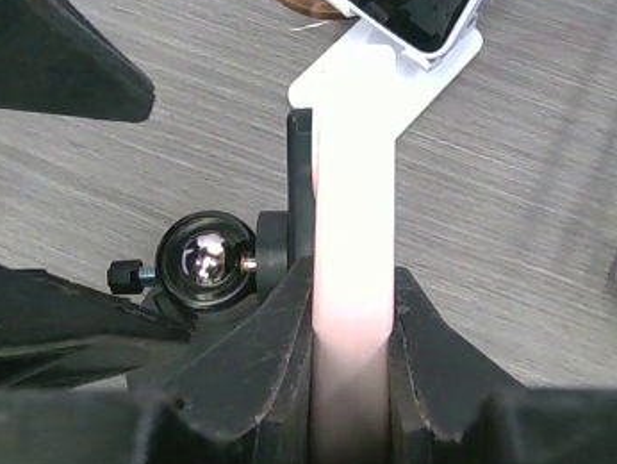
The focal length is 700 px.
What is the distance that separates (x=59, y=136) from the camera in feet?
1.291

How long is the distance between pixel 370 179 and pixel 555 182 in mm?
296

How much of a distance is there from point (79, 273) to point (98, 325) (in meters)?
0.225

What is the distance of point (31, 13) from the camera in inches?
6.99

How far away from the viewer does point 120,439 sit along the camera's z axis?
1.51 inches

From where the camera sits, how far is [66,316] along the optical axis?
143 millimetres

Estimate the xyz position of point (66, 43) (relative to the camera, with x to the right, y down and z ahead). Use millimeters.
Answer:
(-64, -50, 189)

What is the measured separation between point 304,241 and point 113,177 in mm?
241

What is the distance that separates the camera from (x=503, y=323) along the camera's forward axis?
0.348 meters

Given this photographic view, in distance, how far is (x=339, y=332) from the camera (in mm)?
101

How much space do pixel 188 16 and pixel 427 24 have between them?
0.525 feet

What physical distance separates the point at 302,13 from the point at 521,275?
20.1 centimetres

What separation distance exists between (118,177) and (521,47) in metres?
0.243

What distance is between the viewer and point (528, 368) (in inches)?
13.37

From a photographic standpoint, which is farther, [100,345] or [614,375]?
[614,375]

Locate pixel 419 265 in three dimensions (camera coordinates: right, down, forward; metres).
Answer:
(0.058, 0.017, 0.360)

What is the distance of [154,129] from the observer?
39.3 centimetres

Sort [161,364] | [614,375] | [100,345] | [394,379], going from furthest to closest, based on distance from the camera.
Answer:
[614,375], [161,364], [100,345], [394,379]

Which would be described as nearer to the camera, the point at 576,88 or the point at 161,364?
the point at 161,364

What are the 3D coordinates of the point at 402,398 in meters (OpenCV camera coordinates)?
(0.011, 0.019, 0.080)

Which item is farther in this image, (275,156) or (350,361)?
(275,156)

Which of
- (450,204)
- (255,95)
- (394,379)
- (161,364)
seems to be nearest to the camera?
(394,379)

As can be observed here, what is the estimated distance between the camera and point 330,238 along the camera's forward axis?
104mm
